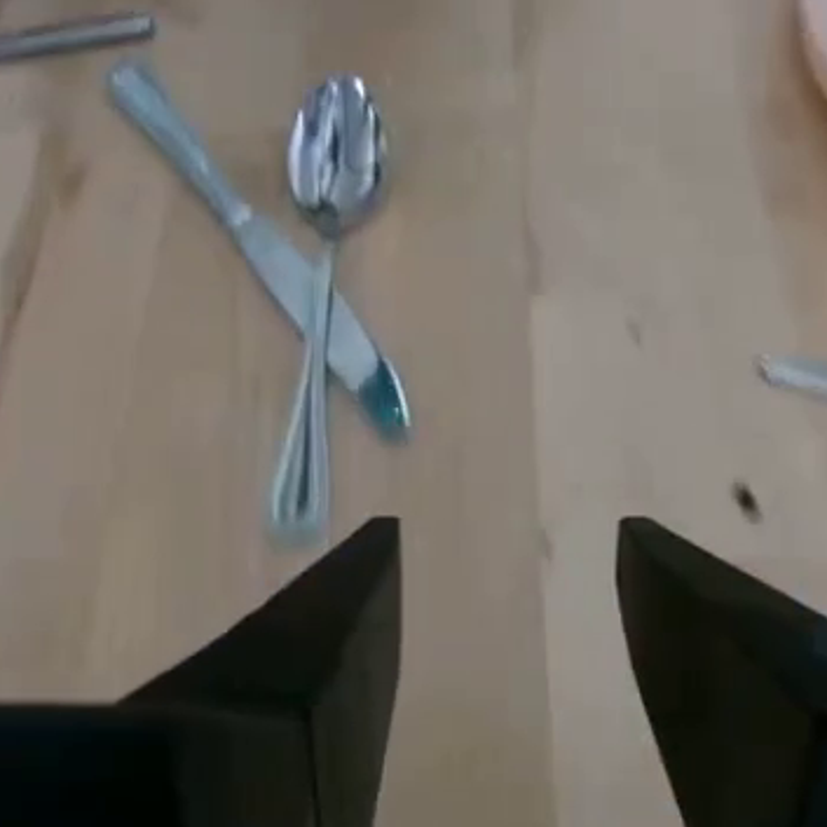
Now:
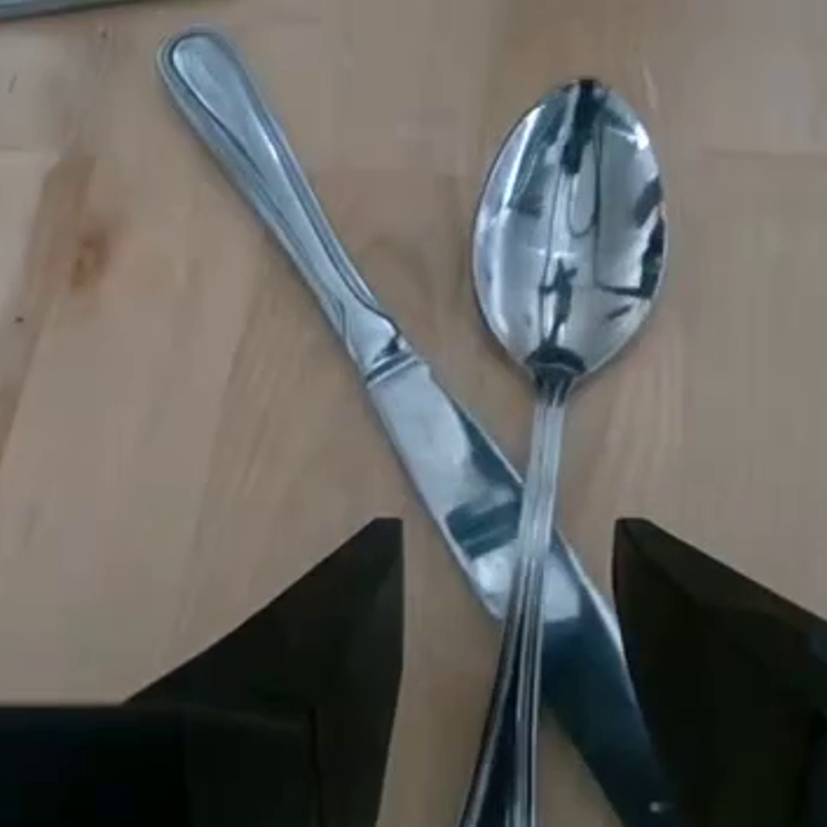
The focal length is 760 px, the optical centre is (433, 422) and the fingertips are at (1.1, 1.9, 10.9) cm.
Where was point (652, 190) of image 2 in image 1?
[376, 121]
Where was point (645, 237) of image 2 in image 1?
[373, 145]
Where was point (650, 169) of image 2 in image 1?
[372, 110]
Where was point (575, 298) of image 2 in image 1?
[338, 177]
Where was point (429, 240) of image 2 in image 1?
[266, 164]
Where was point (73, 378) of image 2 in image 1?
[67, 250]
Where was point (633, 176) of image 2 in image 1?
[369, 120]
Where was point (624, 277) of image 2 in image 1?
[363, 164]
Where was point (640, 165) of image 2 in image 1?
[373, 114]
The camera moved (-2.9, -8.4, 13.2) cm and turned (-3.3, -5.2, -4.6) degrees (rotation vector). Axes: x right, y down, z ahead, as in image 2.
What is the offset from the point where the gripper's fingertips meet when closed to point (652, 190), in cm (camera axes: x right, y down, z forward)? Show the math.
In image 1: (376, 121)
Lens distortion: small
With the camera's turn undone = (376, 121) rotated by (3.3, 5.2, 4.6) degrees = (471, 69)
Shift in x = 471 - 652 = -181 px
Pixels from centre = 471 - 433 = 38 px
Depth = (focal length * move right - pixels from centre * move ahead) / shift = (760 * (-2.9) - 38 * 13.2) / (-181) = (-2204 - 501.6) / (-181) = -2705.6 / (-181) = 14.9 cm
Right of the camera = (x - centre x) * depth / focal length = (652 - 433) * 14.9 / 760 = 4.3 cm
Down from the camera = (y - centre y) * depth / focal length = (190 - 422) * 14.9 / 760 = -4.5 cm
From the fingertips = (right, down, depth) - fingertips = (4.3, -4.5, 14.9) - (1.1, 1.9, 10.9) = (3.2, -6.4, 4.0) cm
Between the fingers? no
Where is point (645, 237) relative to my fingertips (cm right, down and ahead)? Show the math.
In image 1: (373, 145)
Lens distortion: small
With the camera's turn undone = (373, 145) rotated by (3.3, 5.2, 4.6) degrees = (466, 94)
Shift in x = 466 - 645 = -179 px
Pixels from centre = 466 - 433 = 33 px
Depth = (focal length * move right - pixels from centre * move ahead) / shift = (760 * (-2.9) - 33 * 13.2) / (-179) = (-2204 - 435.6) / (-179) = -2639.6 / (-179) = 14.7 cm
Right of the camera = (x - centre x) * depth / focal length = (645 - 433) * 14.7 / 760 = 4.1 cm
Down from the camera = (y - centre y) * depth / focal length = (237 - 422) * 14.7 / 760 = -3.6 cm
From the fingertips = (right, down, depth) - fingertips = (4.1, -3.6, 14.7) - (1.1, 1.9, 10.9) = (3.0, -5.5, 3.8) cm
Between the fingers? no
